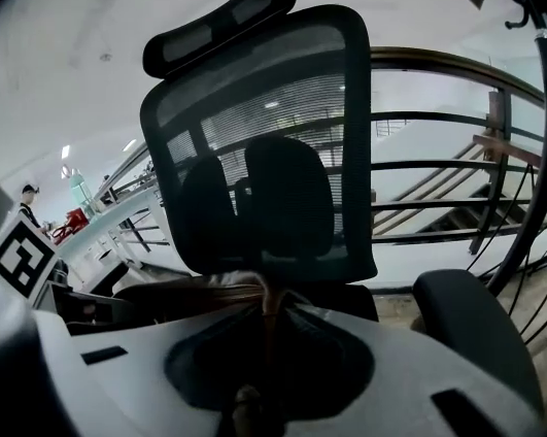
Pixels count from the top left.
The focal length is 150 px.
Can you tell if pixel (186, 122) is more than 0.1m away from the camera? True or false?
true
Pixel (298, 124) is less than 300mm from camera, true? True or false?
true
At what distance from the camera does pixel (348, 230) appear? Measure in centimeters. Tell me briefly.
Seen from the camera, pixel (348, 230) lies at a depth of 23.7cm.
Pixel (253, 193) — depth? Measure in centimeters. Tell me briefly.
The distance from the camera to pixel (253, 193) is 27.2cm.
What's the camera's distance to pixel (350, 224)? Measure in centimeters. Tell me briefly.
Looking through the camera, pixel (350, 224) is about 23.3cm away.
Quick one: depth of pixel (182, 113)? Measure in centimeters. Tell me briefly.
Measured from the camera, pixel (182, 113) is 26.7cm away.
